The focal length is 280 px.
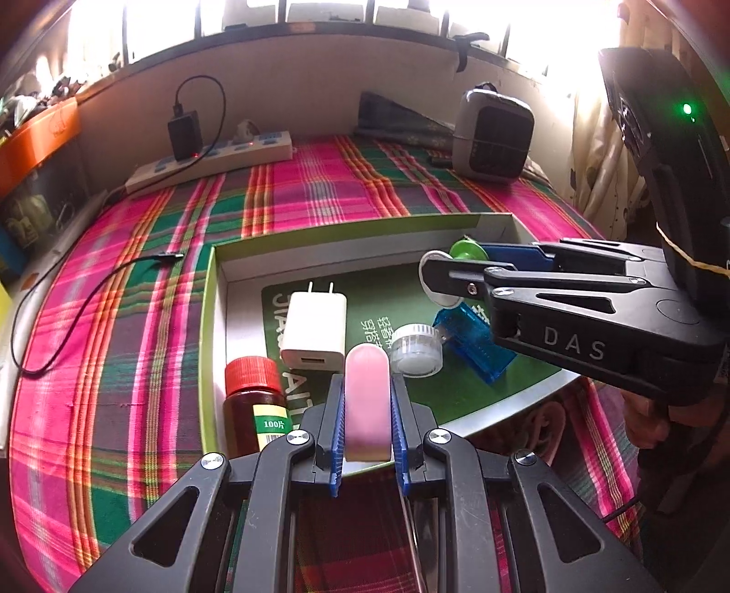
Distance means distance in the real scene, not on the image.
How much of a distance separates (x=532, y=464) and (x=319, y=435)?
0.07 m

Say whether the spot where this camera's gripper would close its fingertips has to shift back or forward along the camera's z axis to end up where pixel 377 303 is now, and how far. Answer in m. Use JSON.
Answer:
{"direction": "forward", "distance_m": 0.052}

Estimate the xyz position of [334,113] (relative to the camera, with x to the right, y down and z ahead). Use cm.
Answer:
(-5.0, -32.9, 38.8)

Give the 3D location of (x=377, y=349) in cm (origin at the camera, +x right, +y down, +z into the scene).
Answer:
(0.6, 1.7, 11.6)

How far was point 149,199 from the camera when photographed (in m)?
0.27

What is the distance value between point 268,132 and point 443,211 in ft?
1.07

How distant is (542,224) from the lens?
291 millimetres

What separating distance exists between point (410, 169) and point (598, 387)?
32.9 cm

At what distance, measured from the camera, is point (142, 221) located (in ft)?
0.79

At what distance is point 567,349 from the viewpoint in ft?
0.21

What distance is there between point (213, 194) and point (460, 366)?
30.7cm

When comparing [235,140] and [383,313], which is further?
[235,140]

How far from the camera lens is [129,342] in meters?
0.15

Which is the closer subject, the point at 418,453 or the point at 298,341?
the point at 418,453

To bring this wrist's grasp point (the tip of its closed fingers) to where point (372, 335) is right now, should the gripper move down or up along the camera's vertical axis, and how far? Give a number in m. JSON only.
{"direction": "up", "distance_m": 0.020}

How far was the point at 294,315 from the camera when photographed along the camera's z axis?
0.15 m

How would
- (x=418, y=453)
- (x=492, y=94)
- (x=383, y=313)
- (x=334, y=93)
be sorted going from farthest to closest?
(x=334, y=93) > (x=492, y=94) > (x=383, y=313) > (x=418, y=453)

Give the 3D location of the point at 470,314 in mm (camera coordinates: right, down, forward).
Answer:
(63, 3, 158)

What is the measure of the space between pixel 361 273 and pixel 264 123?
0.37 m

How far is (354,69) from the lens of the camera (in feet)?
1.09

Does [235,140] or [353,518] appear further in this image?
[235,140]

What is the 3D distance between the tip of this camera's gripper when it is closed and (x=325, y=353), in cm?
2.4

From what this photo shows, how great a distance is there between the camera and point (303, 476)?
6.7 cm

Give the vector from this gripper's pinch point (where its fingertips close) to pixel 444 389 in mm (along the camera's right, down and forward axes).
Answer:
(45, 9, 17)

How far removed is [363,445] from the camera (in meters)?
0.10

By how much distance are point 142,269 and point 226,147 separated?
0.759 feet

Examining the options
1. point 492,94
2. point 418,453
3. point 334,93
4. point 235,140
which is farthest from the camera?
point 334,93
